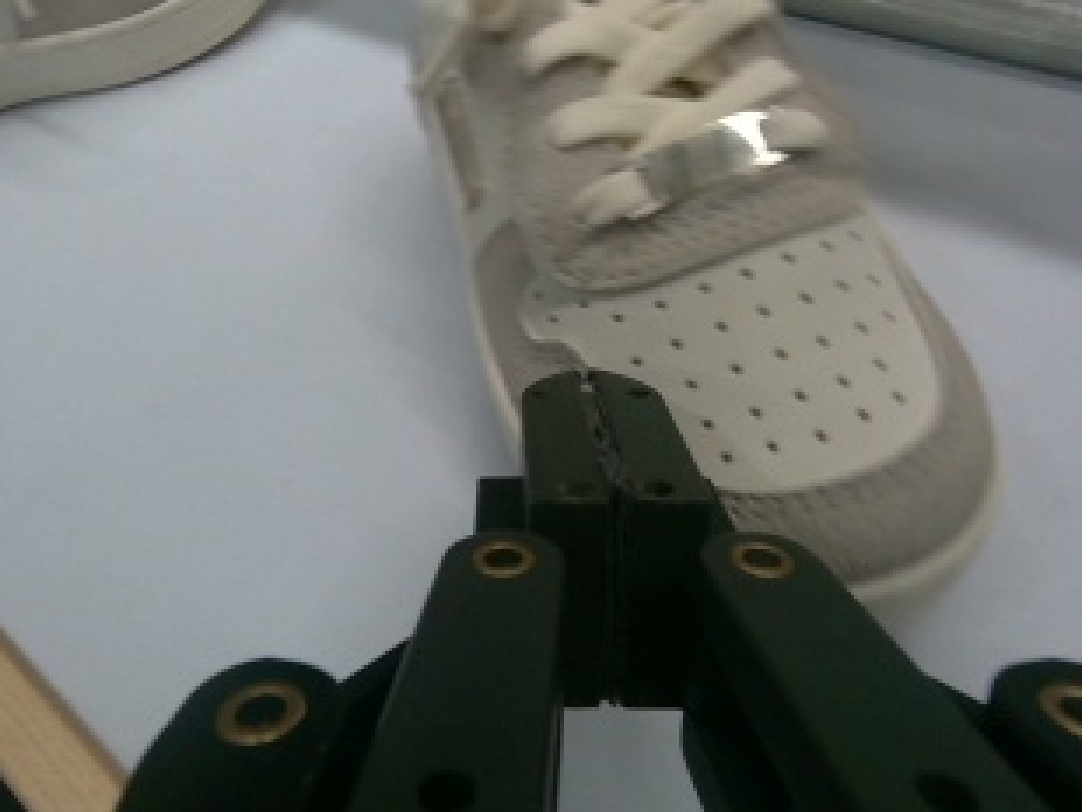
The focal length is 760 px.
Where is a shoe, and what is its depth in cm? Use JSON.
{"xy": [684, 260], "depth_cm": 12.8}
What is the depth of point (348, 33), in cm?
24.6
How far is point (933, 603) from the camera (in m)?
0.105
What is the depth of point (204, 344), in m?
0.175
